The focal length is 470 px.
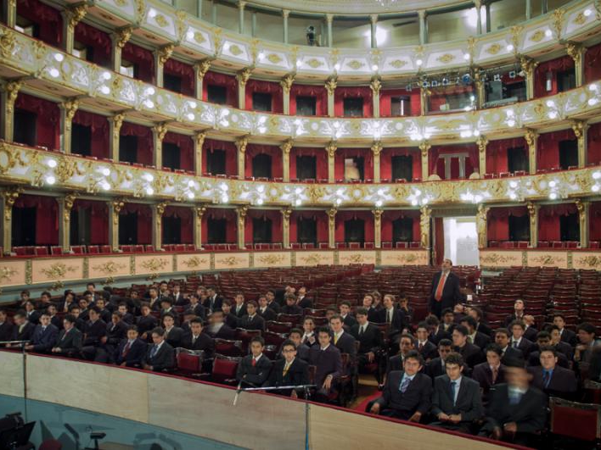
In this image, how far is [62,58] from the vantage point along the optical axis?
1588 cm

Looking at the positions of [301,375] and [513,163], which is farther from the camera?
[513,163]

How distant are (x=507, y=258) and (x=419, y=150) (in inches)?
317

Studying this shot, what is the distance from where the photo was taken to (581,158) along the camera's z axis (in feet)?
71.2

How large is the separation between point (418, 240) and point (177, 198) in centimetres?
1404

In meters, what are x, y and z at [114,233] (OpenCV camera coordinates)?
(-7.70, 0.35, 19.20)

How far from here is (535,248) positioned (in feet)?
74.1

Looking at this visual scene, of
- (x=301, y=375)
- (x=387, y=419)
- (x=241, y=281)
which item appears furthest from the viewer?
(x=241, y=281)

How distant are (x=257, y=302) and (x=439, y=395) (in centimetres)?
658

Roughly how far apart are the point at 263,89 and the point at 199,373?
70.7 ft

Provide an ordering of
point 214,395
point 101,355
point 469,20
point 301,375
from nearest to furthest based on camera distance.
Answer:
point 214,395
point 301,375
point 101,355
point 469,20

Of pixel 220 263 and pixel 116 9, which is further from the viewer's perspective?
pixel 220 263

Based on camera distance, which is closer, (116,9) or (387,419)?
(387,419)

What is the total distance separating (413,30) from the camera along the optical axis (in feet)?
93.0

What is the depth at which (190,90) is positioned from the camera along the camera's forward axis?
23886mm

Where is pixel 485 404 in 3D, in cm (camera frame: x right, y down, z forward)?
(226, 219, 570)

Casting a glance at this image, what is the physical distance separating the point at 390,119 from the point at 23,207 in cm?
1842

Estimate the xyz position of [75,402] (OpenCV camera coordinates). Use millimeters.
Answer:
(-3034, 2408, 6273)

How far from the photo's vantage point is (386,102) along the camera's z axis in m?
27.9

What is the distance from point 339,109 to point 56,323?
21.5 meters

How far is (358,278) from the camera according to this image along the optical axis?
1671 centimetres

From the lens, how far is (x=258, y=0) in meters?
25.4

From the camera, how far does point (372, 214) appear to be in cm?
2776
